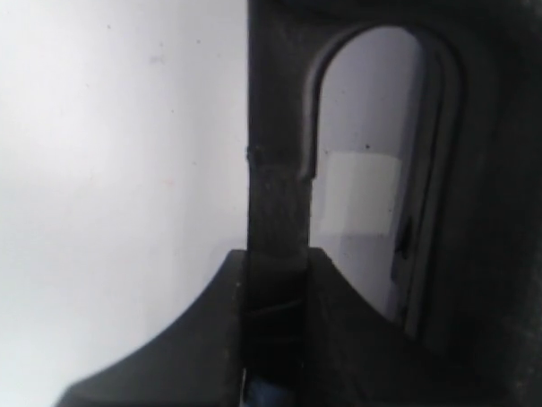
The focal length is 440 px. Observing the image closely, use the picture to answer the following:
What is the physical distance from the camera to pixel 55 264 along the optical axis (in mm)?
184

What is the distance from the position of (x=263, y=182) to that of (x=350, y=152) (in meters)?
0.058

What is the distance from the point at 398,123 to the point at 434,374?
0.309 feet

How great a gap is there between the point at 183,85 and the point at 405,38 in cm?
7.3

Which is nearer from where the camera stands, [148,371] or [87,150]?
[148,371]

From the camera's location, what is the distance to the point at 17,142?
165mm

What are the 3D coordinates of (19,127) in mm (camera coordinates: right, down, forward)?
(-92, -28, 163)

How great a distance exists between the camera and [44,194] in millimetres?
172

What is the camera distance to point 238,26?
0.453ft

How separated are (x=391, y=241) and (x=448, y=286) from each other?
61 mm

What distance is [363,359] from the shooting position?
2.65 inches

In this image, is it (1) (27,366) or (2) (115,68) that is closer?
(2) (115,68)

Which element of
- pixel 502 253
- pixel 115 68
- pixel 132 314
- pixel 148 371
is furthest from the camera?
pixel 132 314

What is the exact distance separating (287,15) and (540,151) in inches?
2.11

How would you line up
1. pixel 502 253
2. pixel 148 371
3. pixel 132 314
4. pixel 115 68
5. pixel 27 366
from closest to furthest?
pixel 148 371, pixel 502 253, pixel 115 68, pixel 132 314, pixel 27 366

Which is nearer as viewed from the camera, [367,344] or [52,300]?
[367,344]

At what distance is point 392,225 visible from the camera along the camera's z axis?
15.5 cm

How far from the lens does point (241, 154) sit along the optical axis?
0.508ft

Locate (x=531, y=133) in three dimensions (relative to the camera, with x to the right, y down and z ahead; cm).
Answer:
(4.6, -1.2, 7.8)

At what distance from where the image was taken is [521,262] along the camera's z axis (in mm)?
85

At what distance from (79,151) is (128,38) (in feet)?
0.152

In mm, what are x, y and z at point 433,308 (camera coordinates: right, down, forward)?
(37, 24, 101)

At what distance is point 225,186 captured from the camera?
160 mm
